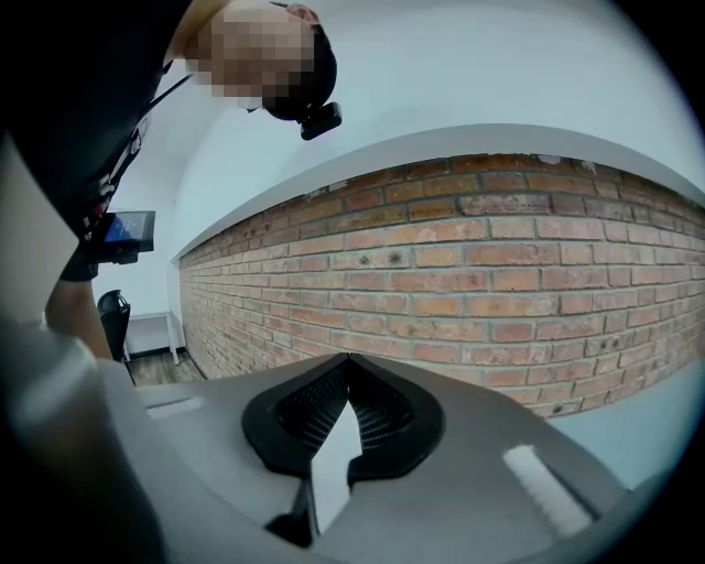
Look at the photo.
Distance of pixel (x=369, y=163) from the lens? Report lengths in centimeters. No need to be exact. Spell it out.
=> Thirty-three centimetres
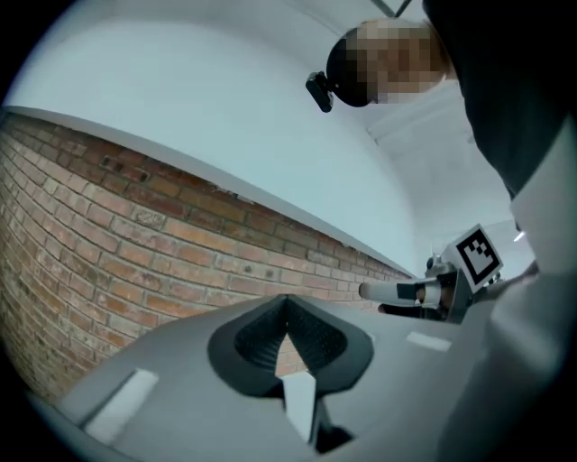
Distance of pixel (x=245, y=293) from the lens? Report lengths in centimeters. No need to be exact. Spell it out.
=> Forty-two centimetres
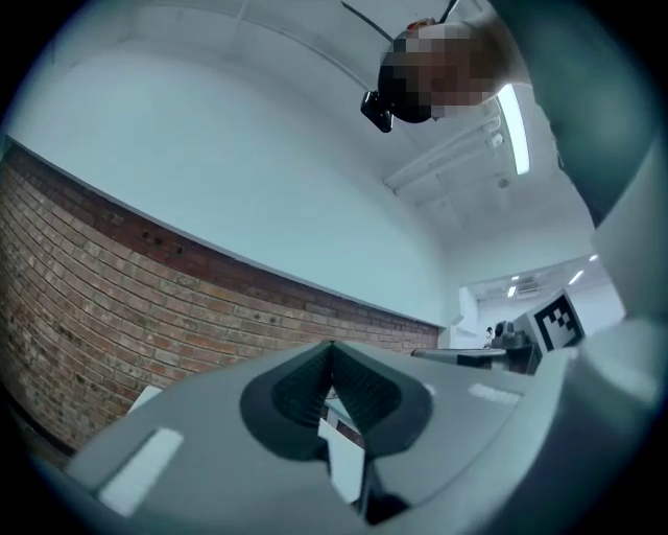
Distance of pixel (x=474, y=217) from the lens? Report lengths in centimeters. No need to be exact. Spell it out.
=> One hundred ninety-two centimetres
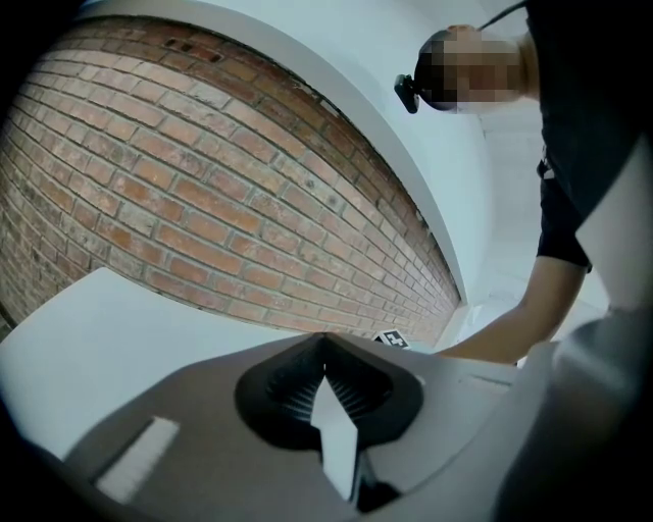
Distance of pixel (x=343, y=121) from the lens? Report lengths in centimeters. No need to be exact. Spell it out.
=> Thirty-seven centimetres
